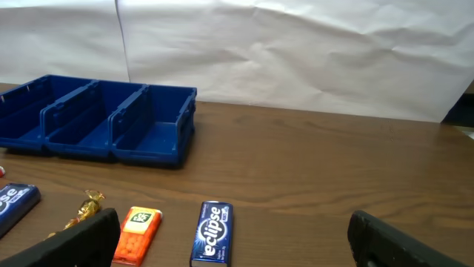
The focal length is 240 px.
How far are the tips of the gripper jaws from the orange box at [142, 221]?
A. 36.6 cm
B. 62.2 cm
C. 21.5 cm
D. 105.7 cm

C

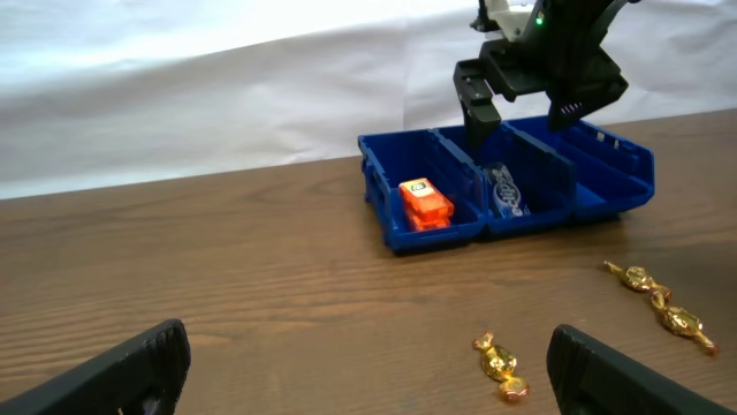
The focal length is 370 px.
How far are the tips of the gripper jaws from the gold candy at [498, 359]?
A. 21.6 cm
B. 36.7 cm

A

